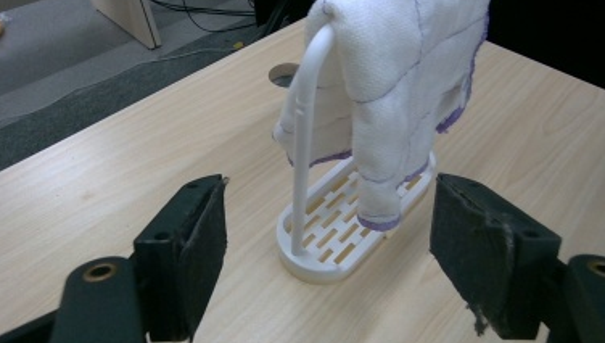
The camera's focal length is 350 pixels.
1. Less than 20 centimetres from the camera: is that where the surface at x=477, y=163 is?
no
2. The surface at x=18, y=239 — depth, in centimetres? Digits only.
28.0
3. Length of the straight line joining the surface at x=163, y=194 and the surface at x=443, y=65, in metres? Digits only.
0.248
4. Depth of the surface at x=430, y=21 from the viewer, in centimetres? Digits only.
14.7
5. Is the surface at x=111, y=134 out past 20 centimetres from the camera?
yes
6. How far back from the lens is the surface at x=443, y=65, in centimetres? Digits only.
18.4
